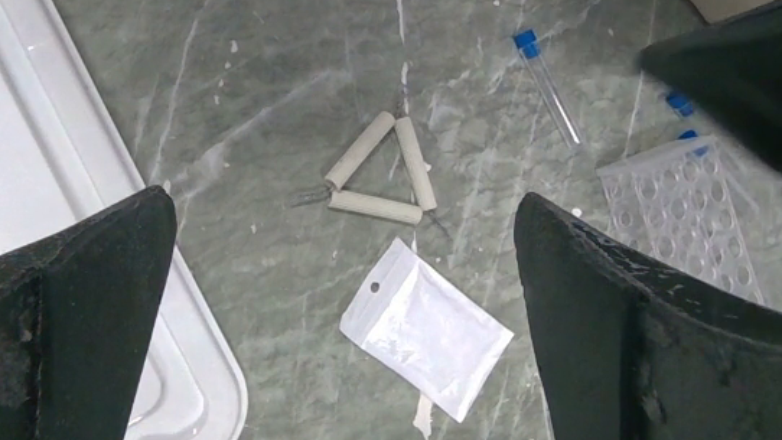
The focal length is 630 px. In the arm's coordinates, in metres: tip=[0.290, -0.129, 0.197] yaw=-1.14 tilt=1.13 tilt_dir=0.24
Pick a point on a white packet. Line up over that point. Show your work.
White packet: pixel (409, 320)
Spot straight below the gripper: (219, 230)
Error right in the picture: about 0.106 m
Error up in the picture: about -0.048 m
Picture right, in the arm's axes = (cos(yaw), sin(yaw)) = (cos(-1.14), sin(-1.14)) = (0.418, -0.909)
Picture up, in the arm's axes = (-sin(yaw), cos(yaw)) = (0.909, 0.418)
Move = error right * picture right + error up * picture up = 0.106 * (0.418, -0.909) + (-0.048) * (0.909, 0.418) = (0.001, -0.116) m
New position = tip + move = (0.290, -0.129) + (0.001, -0.116) = (0.291, -0.245) m
Length of the move = sqrt(0.001^2 + (-0.116)^2) = 0.116 m
Lined up already (within 0.02 m)? 0.116 >= 0.02, so no
